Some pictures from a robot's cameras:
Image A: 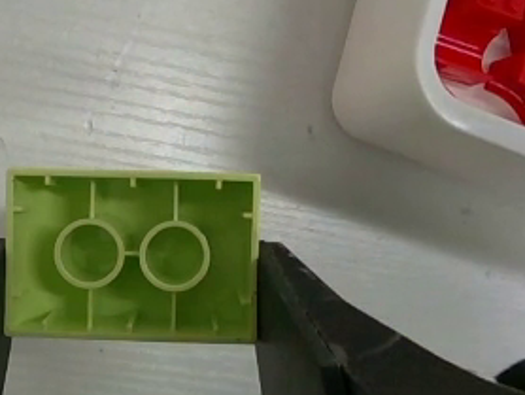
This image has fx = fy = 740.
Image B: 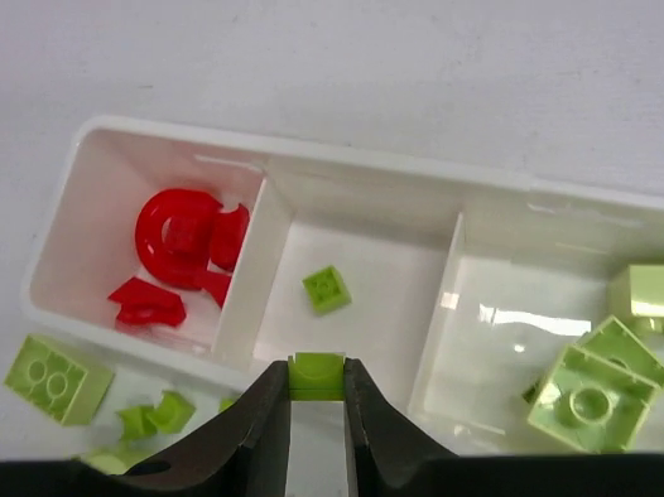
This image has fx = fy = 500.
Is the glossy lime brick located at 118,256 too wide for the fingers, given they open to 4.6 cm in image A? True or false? false
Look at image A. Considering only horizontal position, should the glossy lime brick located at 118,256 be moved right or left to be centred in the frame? right
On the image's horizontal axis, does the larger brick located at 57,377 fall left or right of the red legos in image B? left
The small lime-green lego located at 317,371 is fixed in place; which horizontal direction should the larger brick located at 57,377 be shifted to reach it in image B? right
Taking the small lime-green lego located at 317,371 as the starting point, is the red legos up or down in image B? up
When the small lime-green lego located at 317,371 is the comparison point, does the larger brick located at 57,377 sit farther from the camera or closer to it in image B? farther
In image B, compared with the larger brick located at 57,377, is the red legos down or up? up
